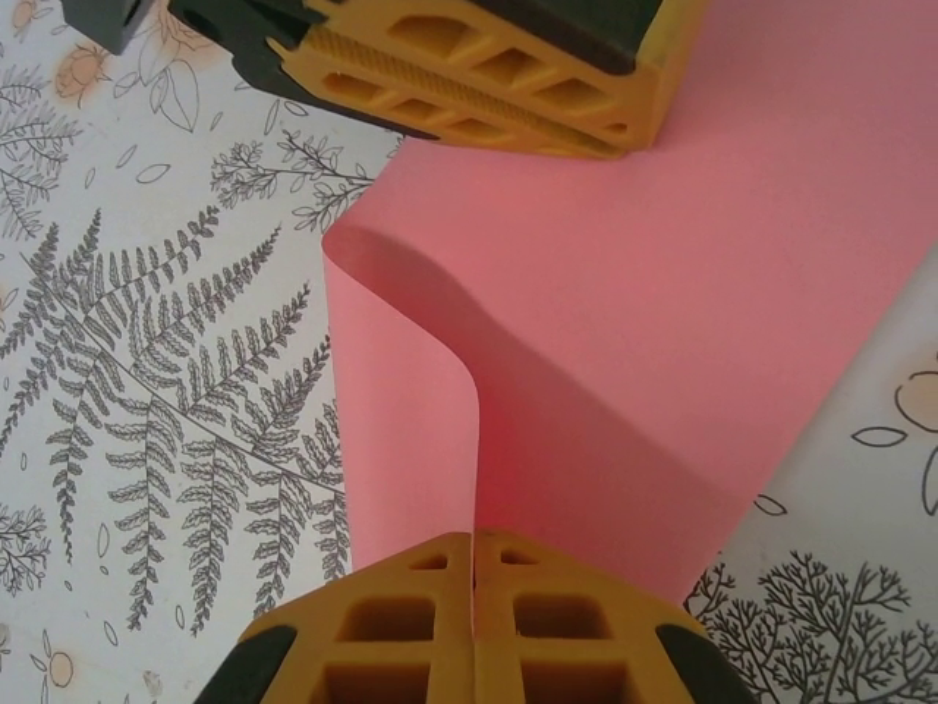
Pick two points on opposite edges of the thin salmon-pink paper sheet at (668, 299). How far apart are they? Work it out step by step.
Real span: about 10.4 cm
Edges: (329, 299), (891, 299)
Span in pixels = 891 - 329 = 562 px
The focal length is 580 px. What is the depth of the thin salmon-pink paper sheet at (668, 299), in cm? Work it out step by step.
Distance from the camera = focal length * real span / span in pixels = 580 * 10.4 / 562 = 10.7 cm
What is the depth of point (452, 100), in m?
0.089
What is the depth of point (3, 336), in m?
0.175
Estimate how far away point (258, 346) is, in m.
0.137
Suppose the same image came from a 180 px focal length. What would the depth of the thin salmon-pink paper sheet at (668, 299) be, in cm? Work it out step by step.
Distance from the camera = focal length * real span / span in pixels = 180 * 10.4 / 562 = 3.3 cm
